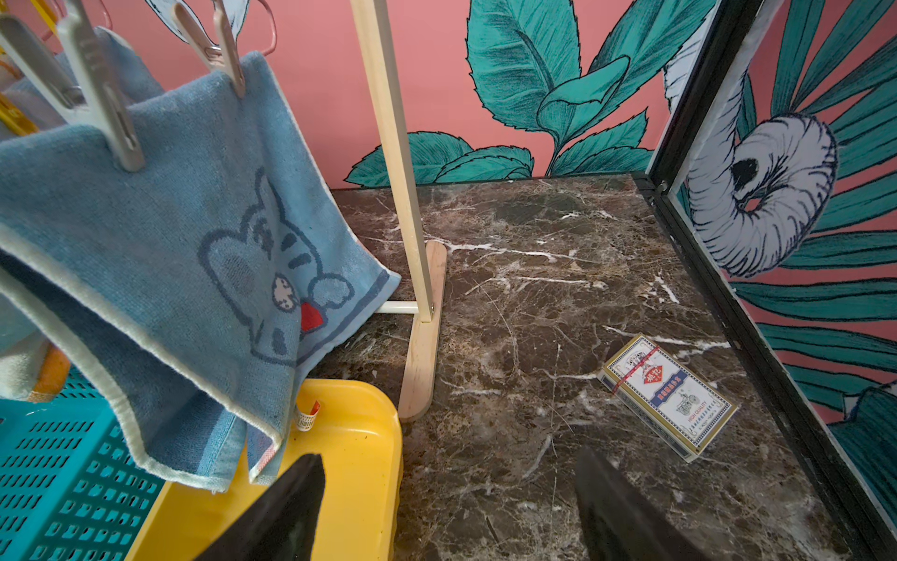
In this picture, how far from the camera is the basket located at [76, 492] in millimetres? Leave out the unit.
Answer: 189
Tell me if the small printed box would slide into a 83 mm opening without touching the sides.
Answer: yes
Tell me the distance between the small printed box located at [686, 412] and the basket located at [76, 492]. I need it in millimetres. Leave out the unit.
Answer: 428
